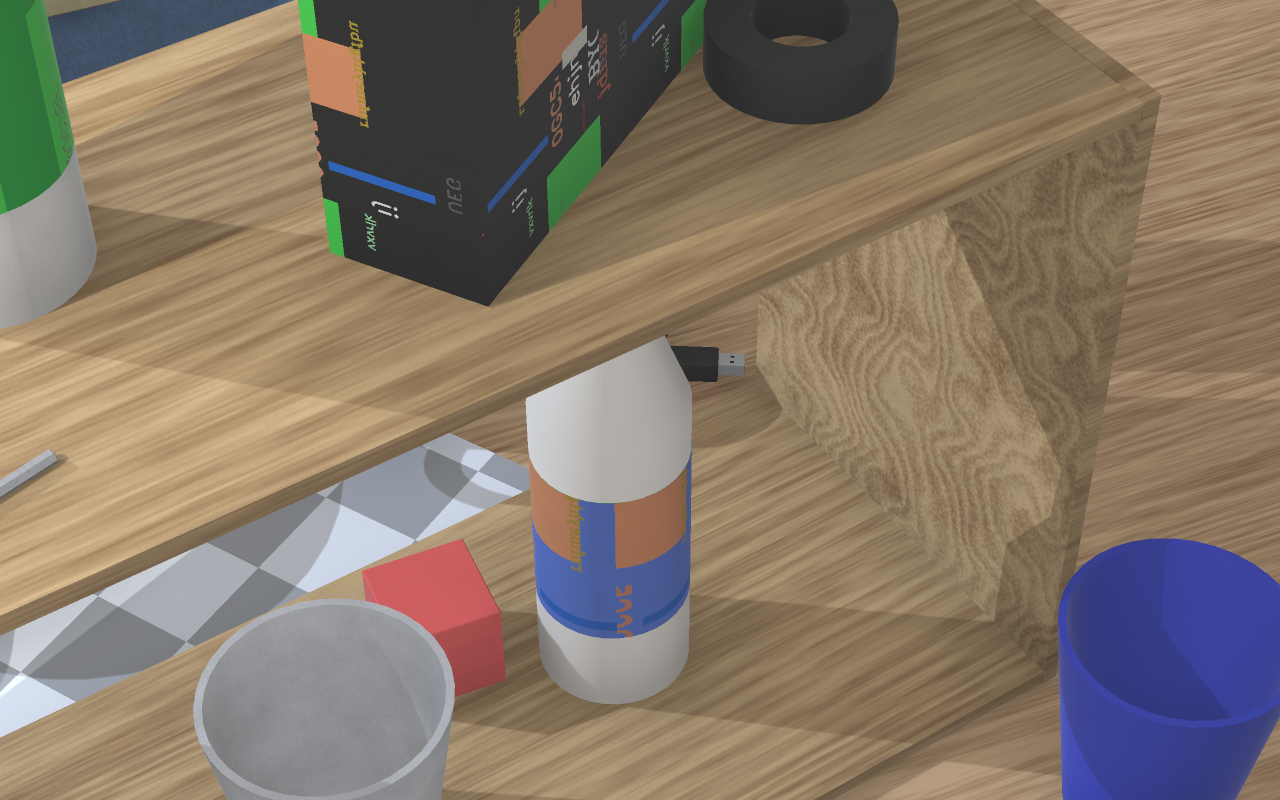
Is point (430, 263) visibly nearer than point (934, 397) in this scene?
Yes

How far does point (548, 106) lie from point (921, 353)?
295 mm

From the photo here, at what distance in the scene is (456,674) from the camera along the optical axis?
93.4 cm

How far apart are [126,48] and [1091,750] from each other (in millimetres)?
1810

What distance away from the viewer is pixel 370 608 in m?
0.856

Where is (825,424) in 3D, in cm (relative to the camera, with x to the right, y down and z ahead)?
(7.9, 1.0, 102.8)

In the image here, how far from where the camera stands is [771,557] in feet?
3.265

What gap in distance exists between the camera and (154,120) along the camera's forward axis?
2.464ft

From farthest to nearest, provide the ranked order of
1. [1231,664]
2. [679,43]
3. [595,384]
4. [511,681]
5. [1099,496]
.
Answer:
1. [1099,496]
2. [511,681]
3. [1231,664]
4. [595,384]
5. [679,43]

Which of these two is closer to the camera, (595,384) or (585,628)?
(595,384)

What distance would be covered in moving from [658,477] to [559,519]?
1.67 inches

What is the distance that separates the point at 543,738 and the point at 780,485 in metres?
0.165

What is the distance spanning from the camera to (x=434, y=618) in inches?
36.15

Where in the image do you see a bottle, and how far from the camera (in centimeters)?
(613, 525), 86.8 centimeters

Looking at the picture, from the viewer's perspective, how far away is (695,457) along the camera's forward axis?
103.7 centimetres

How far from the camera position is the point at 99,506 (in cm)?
63.4

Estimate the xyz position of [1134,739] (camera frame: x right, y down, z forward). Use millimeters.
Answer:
(171, 117, 833)

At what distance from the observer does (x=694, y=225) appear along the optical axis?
0.713 metres
